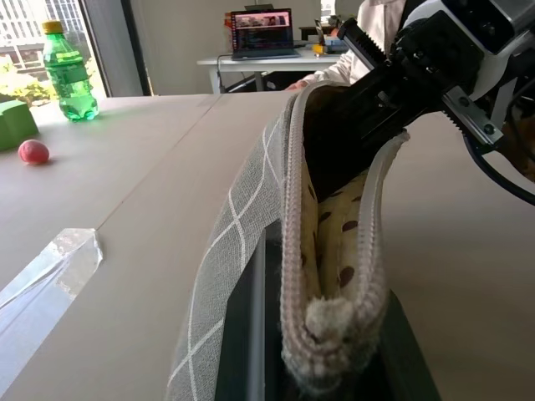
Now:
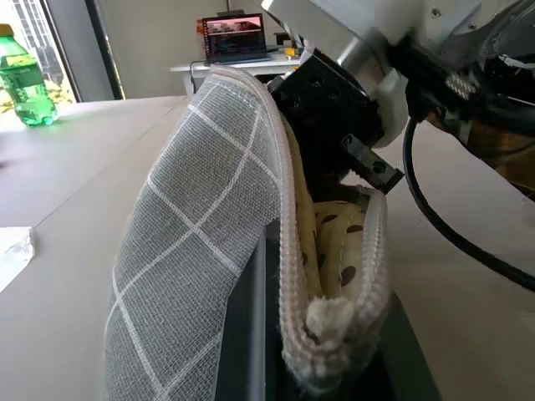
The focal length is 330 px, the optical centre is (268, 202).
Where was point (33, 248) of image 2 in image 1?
[100, 251]
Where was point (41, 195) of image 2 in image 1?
[97, 196]
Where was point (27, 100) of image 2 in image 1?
[71, 95]
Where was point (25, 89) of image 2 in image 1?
[71, 85]
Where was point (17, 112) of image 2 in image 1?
[61, 106]
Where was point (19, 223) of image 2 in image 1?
[81, 224]
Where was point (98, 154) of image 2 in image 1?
[143, 155]
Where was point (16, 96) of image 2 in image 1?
[61, 91]
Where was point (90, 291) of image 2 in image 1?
[162, 298]
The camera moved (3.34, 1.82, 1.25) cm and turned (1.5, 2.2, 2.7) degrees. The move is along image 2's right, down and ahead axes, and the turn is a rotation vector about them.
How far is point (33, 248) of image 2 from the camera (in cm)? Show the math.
Match in image 1: (100, 251)
Lens distortion: small
Corrected for the turn = (100, 251) rotated by (-1.5, -2.2, -2.7) degrees = (86, 269)
Parallax in x = 86 - 33 = 53 px
Pixels from centre = 86 - 268 = -182 px
Depth = (focal length * move right - pixels from centre * move ahead) / parallax = (330 * 3.34 - (-182) * 1.25) / 53 = (1102.2 - (-227.5)) / 53 = 1329.7 / 53 = 25.1 cm
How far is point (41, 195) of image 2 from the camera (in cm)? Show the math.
Match in image 1: (97, 196)
Lens distortion: small
Corrected for the turn = (97, 196) rotated by (-1.5, -2.2, -2.7) degrees = (81, 213)
Parallax in x = 81 - 41 = 40 px
Pixels from centre = 81 - 268 = -187 px
Depth = (focal length * move right - pixels from centre * move ahead) / parallax = (330 * 3.34 - (-187) * 1.25) / 40 = (1102.2 - (-233.75)) / 40 = 1335.95 / 40 = 33.4 cm
